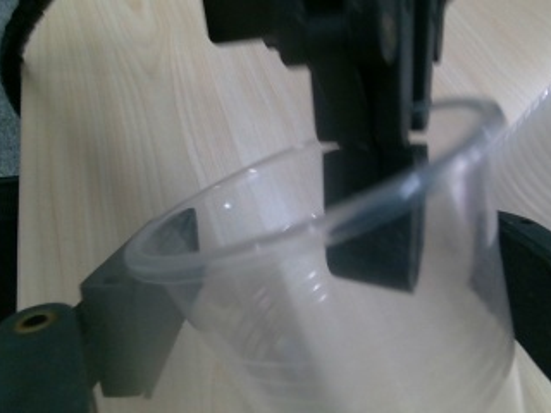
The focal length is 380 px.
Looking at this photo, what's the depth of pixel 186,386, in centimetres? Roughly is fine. 15 cm
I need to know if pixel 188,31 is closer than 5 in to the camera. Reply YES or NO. NO
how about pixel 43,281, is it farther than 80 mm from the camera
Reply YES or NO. YES
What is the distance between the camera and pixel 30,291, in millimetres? 165 mm
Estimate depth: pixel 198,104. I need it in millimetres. 240 mm
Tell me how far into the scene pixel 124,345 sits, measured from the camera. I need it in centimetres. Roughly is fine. 7 cm
